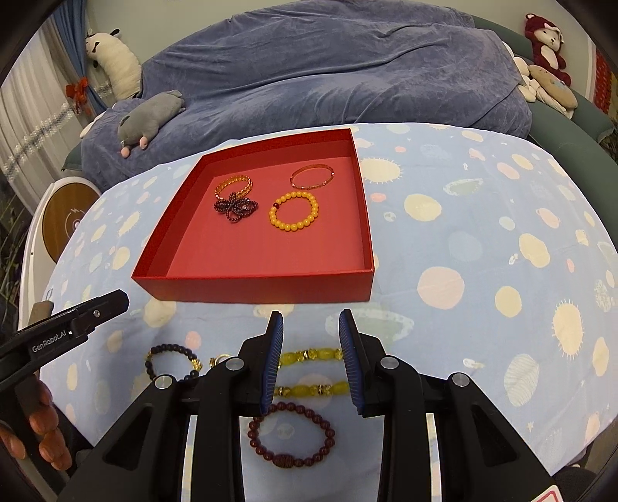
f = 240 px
Euclidean distance the spot at pixel column 231, row 223 to the spot at pixel column 331, row 307 (centimetres): 17
lens-to-spot at pixel column 347, row 275 distance (centimetres): 17
the spot at pixel column 347, row 275 → the spot at pixel column 368, row 333 length (centimetres): 6
the spot at pixel column 368, row 333 depth from viewpoint (centimetres): 19
straight-line distance the spot at pixel column 349, row 291 to the spot at pixel column 155, row 173 (centimetres): 55
the spot at pixel column 418, row 367 distance to camera (centimetres): 16
the spot at pixel column 349, row 291 depth (centimetres): 19
viewer distance to the spot at pixel column 155, row 173 (centimetres): 47
